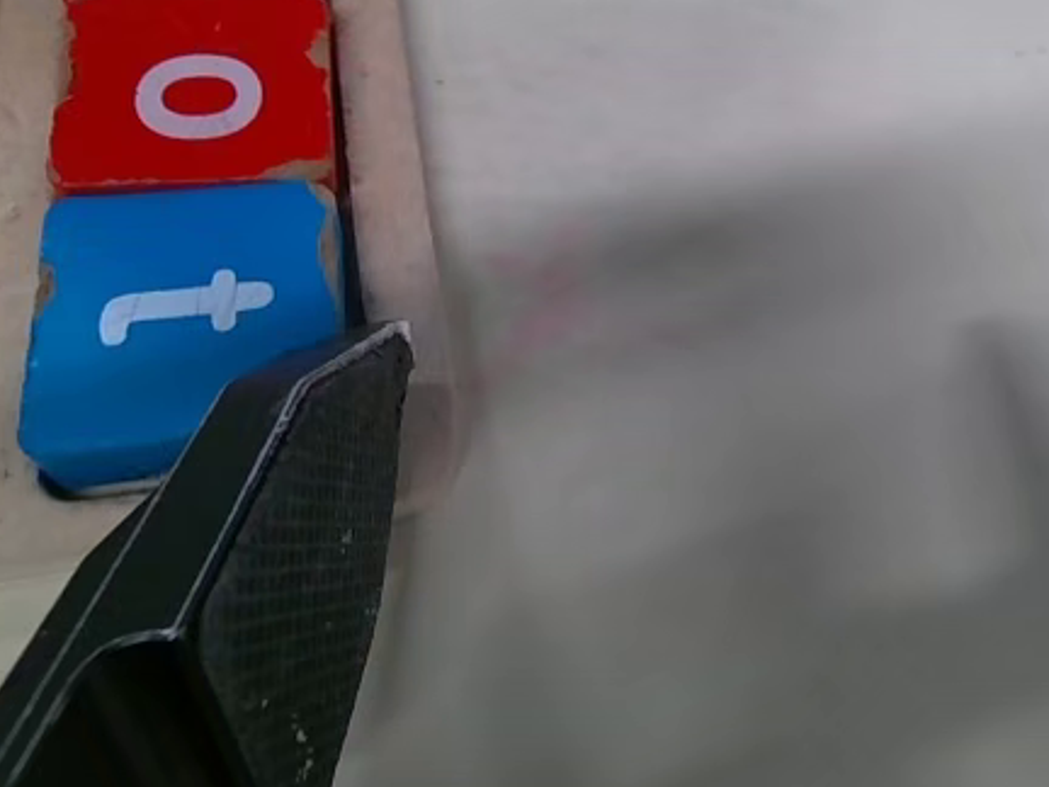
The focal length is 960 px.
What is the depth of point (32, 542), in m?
0.091
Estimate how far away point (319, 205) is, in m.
0.106
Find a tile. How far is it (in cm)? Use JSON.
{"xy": [171, 292], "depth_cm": 9.7}
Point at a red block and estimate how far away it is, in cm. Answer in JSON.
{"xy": [197, 91], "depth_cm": 11.1}
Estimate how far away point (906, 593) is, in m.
0.107
